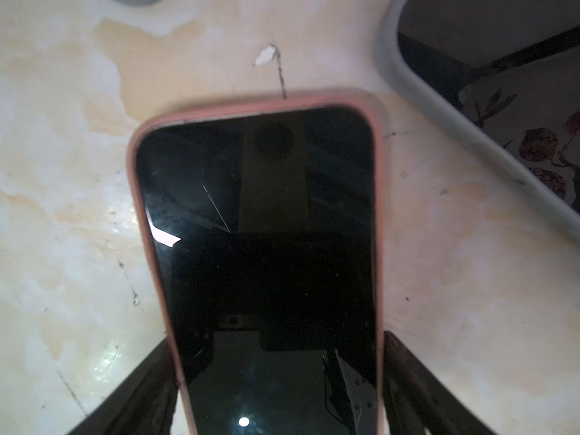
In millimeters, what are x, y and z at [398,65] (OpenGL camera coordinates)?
(30, 40, -68)

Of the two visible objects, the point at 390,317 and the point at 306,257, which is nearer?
the point at 306,257

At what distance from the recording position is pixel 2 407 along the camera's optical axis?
0.100m

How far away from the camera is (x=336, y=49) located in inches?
2.79

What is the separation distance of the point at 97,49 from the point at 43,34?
0.049 feet

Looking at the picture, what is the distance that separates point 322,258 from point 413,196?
1.49 inches

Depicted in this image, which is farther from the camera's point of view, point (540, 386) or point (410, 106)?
point (540, 386)

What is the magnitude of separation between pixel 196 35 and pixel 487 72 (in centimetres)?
8.3

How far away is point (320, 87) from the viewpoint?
0.073 metres

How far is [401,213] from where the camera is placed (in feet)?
0.285

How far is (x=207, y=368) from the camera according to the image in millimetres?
86

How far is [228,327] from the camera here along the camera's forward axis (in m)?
0.082

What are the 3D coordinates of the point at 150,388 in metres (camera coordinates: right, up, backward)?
(-0.041, -0.047, -0.072)

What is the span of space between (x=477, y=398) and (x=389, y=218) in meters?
0.092

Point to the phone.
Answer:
(261, 226)

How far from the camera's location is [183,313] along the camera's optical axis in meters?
0.080

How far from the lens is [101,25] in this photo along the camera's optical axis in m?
0.064

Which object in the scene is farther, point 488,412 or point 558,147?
point 488,412
